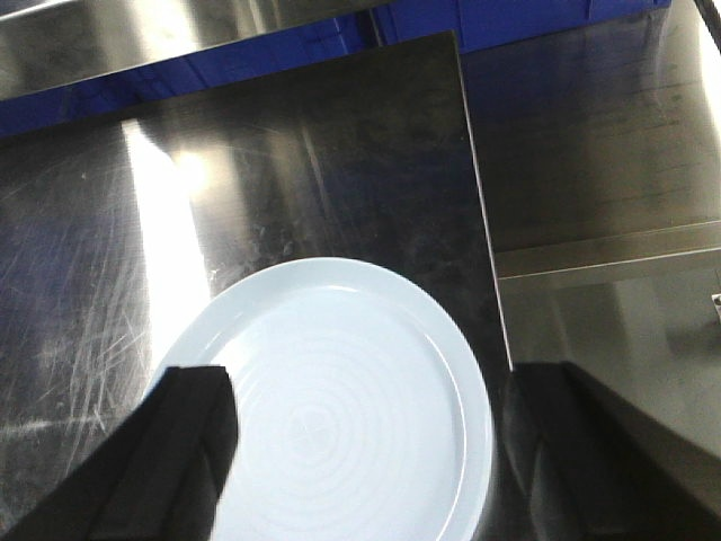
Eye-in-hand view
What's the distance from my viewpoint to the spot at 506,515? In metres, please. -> about 0.244 m
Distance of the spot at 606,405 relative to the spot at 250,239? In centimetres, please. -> about 29.4 cm
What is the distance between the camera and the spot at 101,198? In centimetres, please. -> about 42.5 cm
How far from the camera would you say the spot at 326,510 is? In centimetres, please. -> about 26.4 cm
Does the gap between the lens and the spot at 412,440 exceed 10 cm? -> yes
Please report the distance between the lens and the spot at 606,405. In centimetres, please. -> about 9.4 cm
